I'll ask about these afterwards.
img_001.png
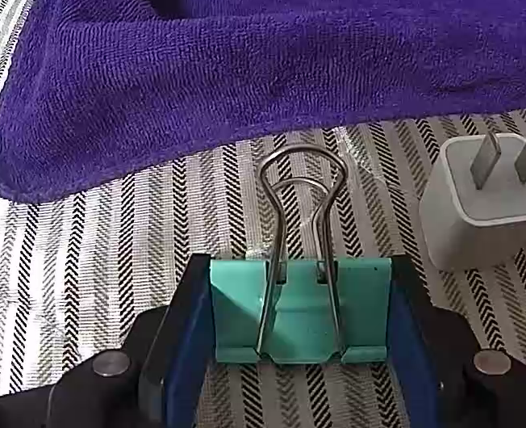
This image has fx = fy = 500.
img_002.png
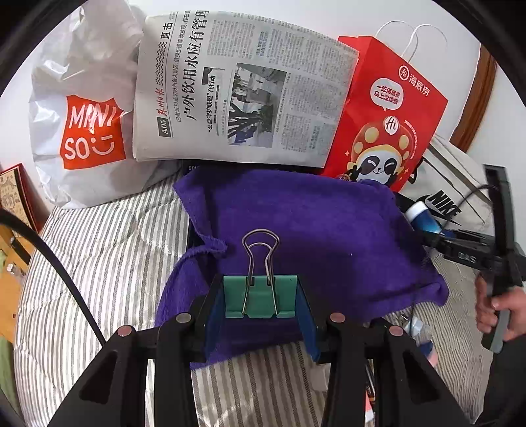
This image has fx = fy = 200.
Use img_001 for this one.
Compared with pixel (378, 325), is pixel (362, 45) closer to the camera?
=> no
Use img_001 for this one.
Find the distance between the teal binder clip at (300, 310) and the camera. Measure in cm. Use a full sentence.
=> The camera is separated from the teal binder clip at (300, 310) by 11.1 cm.
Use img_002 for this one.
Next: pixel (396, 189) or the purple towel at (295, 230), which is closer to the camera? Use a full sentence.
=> Comparing pixel (396, 189) and the purple towel at (295, 230), the smaller distance from the camera belongs to the purple towel at (295, 230).
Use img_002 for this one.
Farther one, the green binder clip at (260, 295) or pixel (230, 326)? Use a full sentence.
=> Ranking the green binder clip at (260, 295) and pixel (230, 326) by depth, the farther comes out as pixel (230, 326).
